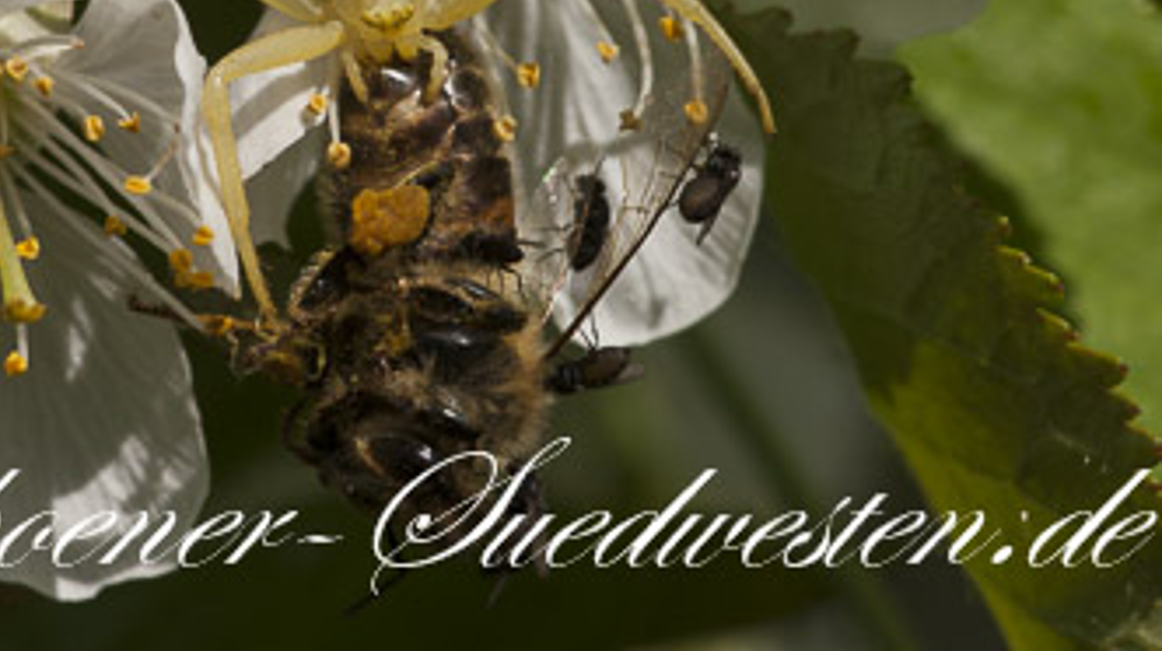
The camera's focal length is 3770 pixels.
Question: What's the as-the-crow-flies distance from the white petal at x=54, y=407 to the captured bee at x=453, y=288 (cm)?
Answer: 1.5 centimetres

Question: Tell me the distance between the camera and the captured bee at x=453, y=288. Measure in cm.
Answer: 11.3 centimetres

Question: Report the depth value at the white petal at x=54, y=407. Measure in cm.
Answer: 11.9 centimetres

Question: Looking at this photo, what's the depth of the spot at x=110, y=110 (cm)?
Answer: 11.6 centimetres

Question: How far back from the lens is the spot at x=817, y=253 (cm)?
Answer: 11.5 centimetres

Question: how far apart the spot at x=817, y=253 and the spot at x=50, y=68
Measure in cm.
Answer: 2.4 centimetres

Question: What's the 3D distance the spot at x=110, y=110 to the spot at x=414, y=260 (cm)?
Answer: 1.1 centimetres

